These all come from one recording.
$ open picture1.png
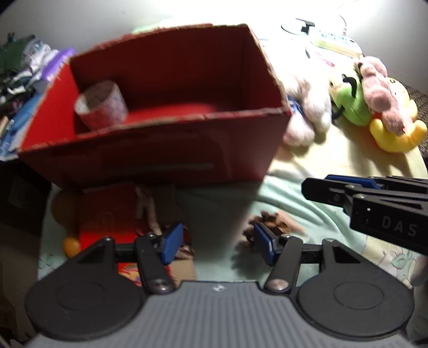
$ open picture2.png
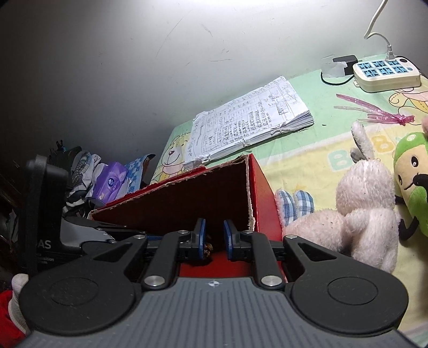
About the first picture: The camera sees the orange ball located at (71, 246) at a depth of 177 mm.
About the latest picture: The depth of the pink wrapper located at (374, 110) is 260 mm.
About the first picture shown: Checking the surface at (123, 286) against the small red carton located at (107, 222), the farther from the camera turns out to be the small red carton located at (107, 222).
